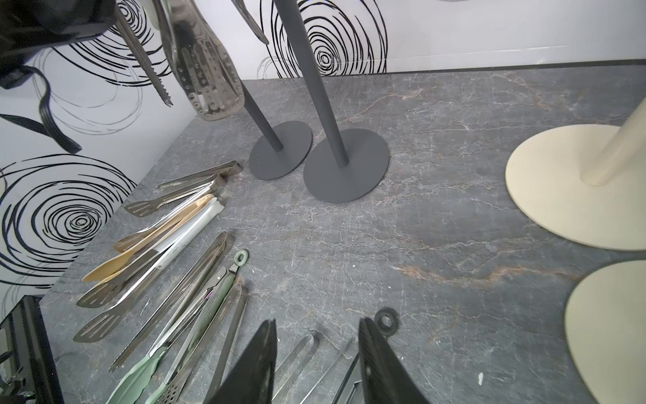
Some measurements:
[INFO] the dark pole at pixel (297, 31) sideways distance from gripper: 2.0 cm to the left
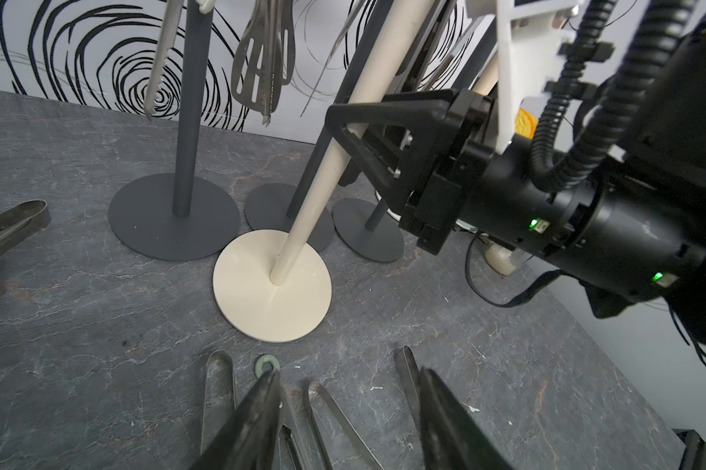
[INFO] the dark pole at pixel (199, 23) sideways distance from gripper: 11.7 cm to the left
